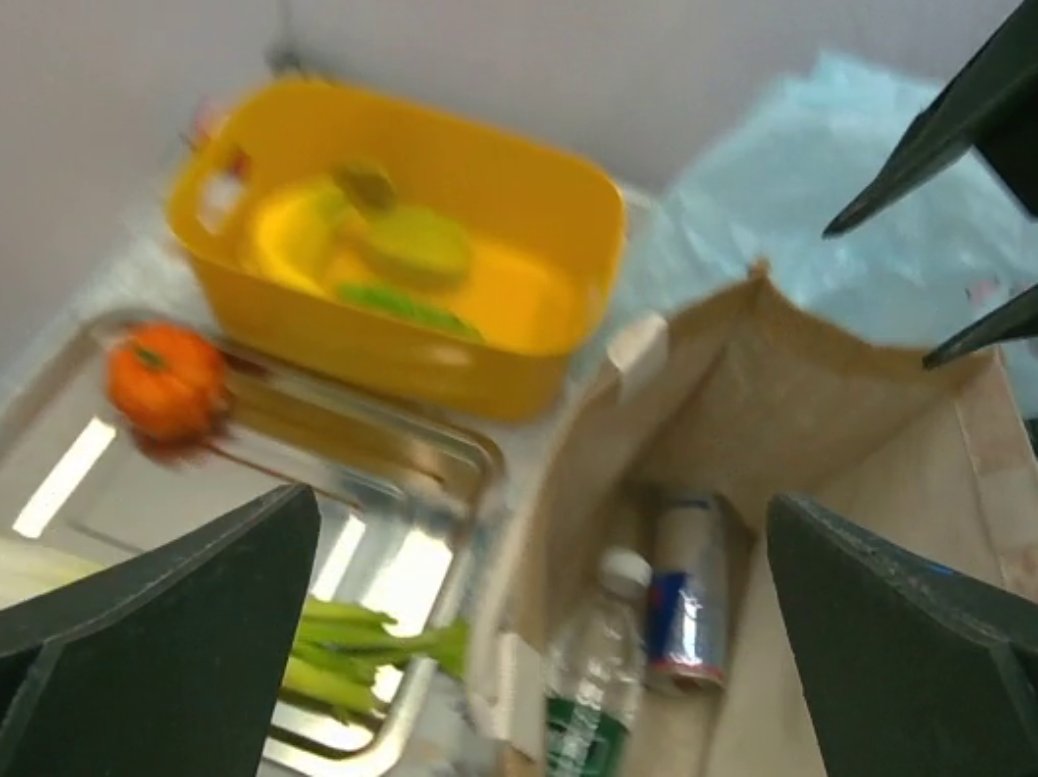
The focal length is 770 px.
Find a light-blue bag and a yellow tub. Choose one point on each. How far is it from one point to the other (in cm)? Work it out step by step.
Light-blue bag: pixel (956, 250), depth ≈ 39.7 cm
Yellow tub: pixel (536, 208), depth ≈ 66.3 cm
Gap in the image plane ≈ 23.9 cm
Depth gap = 66.3 - 39.7 = 26.6 cm
Total distance = √(gap in the image plane² + depth gap²) = √(23.9² + 26.6²) = 35.8 cm
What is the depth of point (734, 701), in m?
0.527
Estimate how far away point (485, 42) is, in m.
0.757
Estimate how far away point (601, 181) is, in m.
0.613
